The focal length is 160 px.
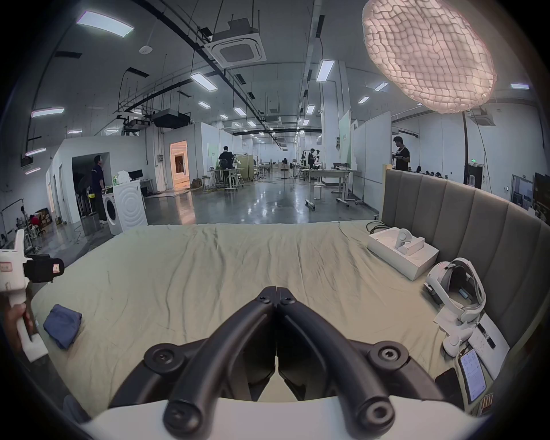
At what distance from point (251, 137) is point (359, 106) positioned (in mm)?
4859

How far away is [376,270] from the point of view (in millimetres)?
514

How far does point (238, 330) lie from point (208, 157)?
7690 mm

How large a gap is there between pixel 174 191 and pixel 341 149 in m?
6.512

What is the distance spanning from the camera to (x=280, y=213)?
113.78 inches

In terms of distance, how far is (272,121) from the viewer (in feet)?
21.981

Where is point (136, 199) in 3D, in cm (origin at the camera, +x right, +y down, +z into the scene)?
(-231.5, -34.2, 207.1)

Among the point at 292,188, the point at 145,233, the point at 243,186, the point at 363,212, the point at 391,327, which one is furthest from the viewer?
the point at 243,186

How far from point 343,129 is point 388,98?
14.584 ft

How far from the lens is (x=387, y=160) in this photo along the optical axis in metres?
2.109

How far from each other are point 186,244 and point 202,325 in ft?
1.747

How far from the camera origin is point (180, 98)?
4.852 meters

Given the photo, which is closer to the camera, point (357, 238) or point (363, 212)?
point (357, 238)

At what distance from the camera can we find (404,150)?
9.125ft

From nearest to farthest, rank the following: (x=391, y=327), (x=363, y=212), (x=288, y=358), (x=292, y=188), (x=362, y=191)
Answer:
(x=288, y=358)
(x=391, y=327)
(x=363, y=212)
(x=362, y=191)
(x=292, y=188)

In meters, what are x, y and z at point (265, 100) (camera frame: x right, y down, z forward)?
(-0.443, -5.594, 6.319)

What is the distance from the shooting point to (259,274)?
550mm

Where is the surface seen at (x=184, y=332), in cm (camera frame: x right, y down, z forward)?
(-22.9, 28.3, 30.8)

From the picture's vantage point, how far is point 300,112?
6.241 m

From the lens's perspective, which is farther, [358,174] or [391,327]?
[358,174]

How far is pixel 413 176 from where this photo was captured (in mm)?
619

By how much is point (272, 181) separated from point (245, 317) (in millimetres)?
6614

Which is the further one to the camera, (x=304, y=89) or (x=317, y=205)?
(x=304, y=89)
